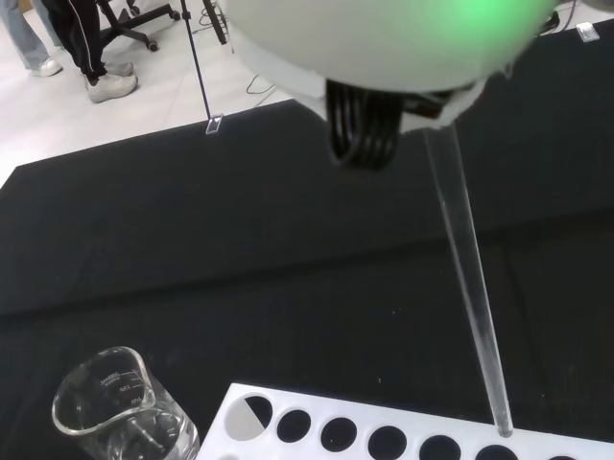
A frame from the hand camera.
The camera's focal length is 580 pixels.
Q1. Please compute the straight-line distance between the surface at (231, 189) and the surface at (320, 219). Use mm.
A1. 146 mm

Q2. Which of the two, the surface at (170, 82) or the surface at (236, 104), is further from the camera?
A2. the surface at (170, 82)

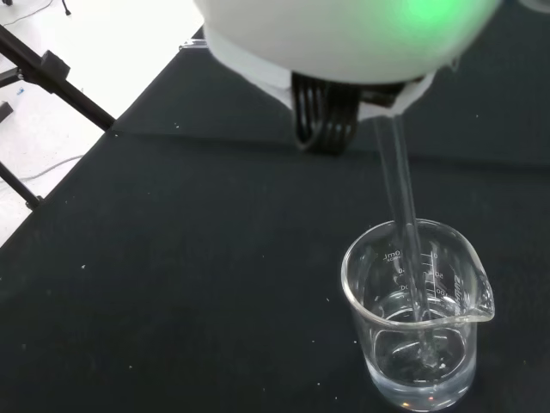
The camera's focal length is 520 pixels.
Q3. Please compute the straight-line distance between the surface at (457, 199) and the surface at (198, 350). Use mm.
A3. 232 mm

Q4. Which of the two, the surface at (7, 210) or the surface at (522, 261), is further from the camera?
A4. the surface at (7, 210)

